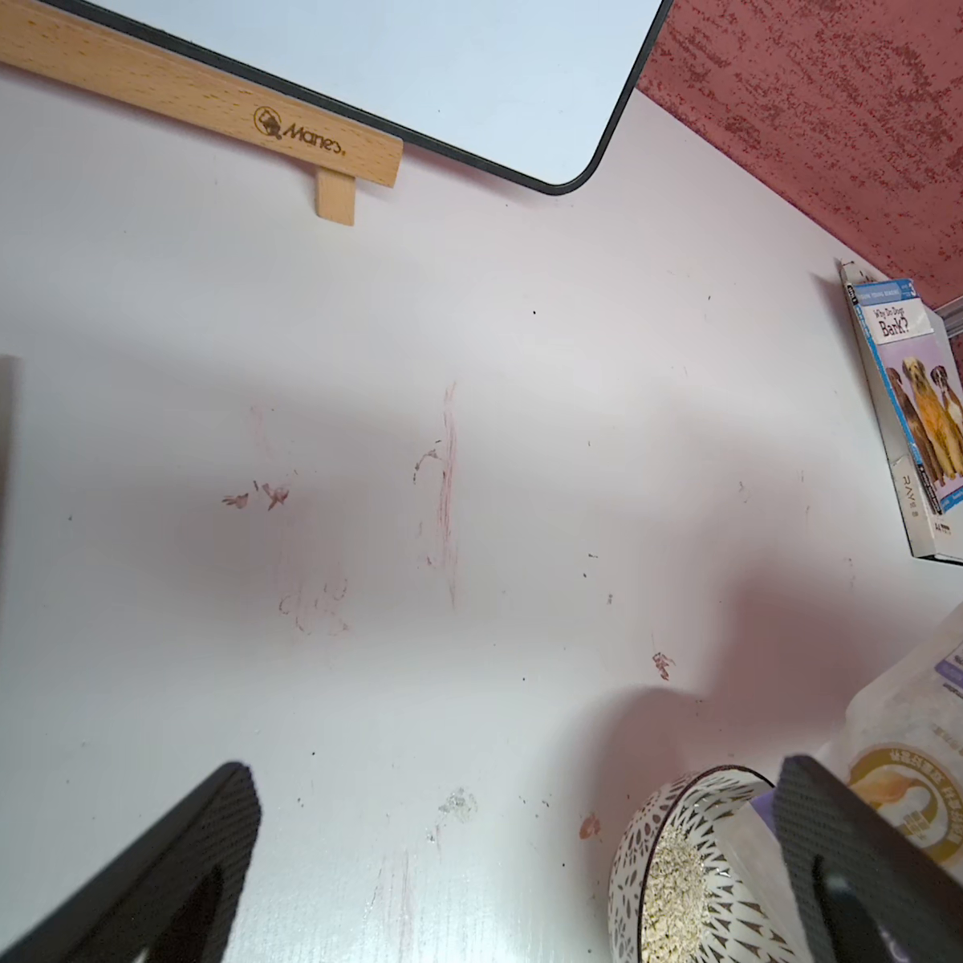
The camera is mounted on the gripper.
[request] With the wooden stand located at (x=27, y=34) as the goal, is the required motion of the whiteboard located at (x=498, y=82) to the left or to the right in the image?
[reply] Left.
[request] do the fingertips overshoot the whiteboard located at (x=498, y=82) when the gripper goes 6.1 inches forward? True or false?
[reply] False.
